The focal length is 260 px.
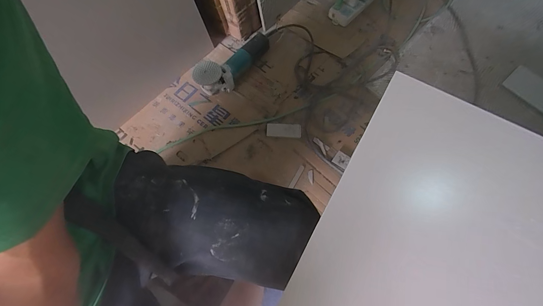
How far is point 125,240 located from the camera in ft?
1.096

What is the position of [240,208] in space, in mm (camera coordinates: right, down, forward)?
(-38, 67, 311)

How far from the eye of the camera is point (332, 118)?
0.718 meters

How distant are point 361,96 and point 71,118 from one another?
2.205 feet

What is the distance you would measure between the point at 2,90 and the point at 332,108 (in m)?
0.673

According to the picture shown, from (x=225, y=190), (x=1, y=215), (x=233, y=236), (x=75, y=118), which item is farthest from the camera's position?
(x=225, y=190)

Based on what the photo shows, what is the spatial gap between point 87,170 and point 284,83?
553 millimetres

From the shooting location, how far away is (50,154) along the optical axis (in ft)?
0.652

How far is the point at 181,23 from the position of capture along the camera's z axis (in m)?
0.697

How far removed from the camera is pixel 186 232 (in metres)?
0.308

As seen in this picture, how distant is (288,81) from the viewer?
75.5 centimetres

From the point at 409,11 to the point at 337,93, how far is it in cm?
54.1

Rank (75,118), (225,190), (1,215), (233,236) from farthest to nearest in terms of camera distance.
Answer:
(225,190) → (233,236) → (75,118) → (1,215)

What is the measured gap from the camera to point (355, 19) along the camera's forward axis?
0.784 meters

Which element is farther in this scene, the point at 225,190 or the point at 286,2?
the point at 286,2

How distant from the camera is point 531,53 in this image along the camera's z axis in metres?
0.703

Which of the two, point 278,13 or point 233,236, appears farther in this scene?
point 278,13

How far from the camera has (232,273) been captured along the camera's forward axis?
12.33 inches

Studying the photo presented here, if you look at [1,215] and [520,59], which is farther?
[520,59]

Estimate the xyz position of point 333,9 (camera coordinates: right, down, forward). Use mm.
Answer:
(184, -427, 762)

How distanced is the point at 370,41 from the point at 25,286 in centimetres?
87.3

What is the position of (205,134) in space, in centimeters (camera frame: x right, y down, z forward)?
(-18.2, -5.1, 70.4)

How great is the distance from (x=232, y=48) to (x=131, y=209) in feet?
2.040
